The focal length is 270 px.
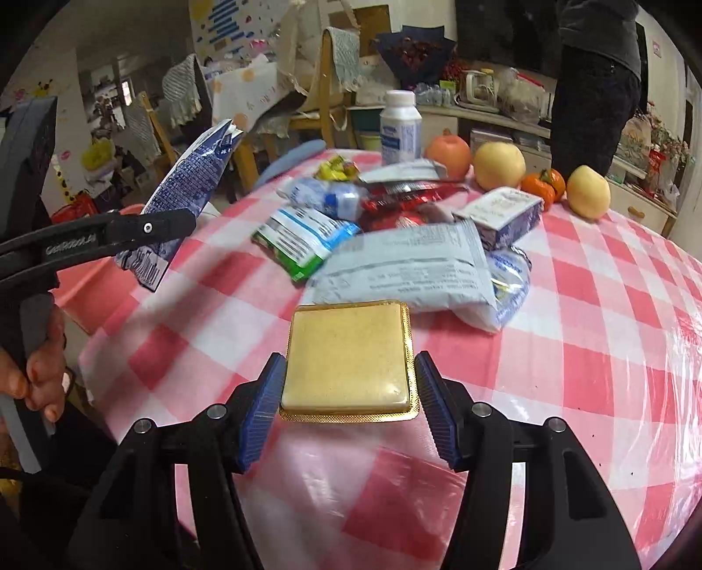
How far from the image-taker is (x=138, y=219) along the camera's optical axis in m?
0.11

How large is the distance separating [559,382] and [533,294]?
84mm

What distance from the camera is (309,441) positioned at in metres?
0.14

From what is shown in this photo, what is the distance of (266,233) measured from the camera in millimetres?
259

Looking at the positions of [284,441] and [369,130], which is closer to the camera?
[284,441]

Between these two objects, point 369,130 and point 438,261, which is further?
point 369,130

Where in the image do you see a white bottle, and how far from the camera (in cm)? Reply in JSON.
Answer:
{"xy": [400, 127], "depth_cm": 31.4}

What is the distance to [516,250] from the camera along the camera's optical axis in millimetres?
205

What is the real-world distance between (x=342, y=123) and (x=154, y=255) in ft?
5.13

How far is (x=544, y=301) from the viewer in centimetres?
19.0

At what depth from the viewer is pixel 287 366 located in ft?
0.38

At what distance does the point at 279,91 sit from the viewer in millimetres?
1084

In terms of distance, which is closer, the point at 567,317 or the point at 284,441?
the point at 284,441

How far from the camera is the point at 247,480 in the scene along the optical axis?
0.391 ft

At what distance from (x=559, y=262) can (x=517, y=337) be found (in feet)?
0.42

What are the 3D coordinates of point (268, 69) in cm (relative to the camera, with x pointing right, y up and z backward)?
(-43.1, 112.2, -98.1)

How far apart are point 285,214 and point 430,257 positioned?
15.2 centimetres

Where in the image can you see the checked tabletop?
(614, 316)

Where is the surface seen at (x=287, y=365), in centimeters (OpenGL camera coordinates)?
(-3.0, -3.4, -11.7)
